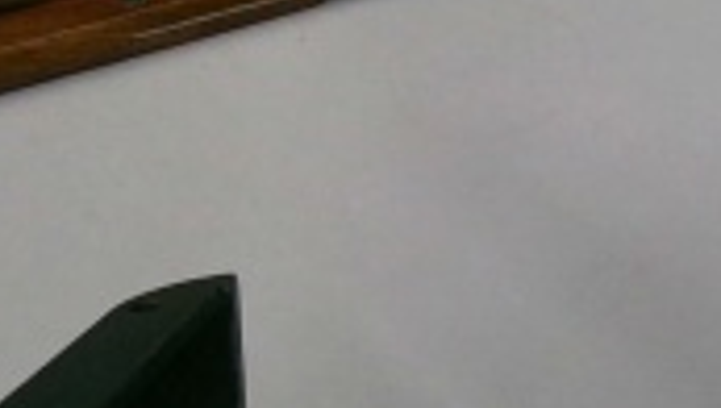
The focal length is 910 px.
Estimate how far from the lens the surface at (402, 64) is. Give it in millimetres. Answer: about 181 mm
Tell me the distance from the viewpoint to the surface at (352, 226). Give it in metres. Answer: about 0.156 m
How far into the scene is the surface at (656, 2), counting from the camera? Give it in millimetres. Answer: about 176 mm
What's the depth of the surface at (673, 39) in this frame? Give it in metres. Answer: about 0.168 m
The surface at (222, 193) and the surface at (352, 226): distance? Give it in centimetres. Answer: about 2.7 cm
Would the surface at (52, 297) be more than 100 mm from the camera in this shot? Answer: yes
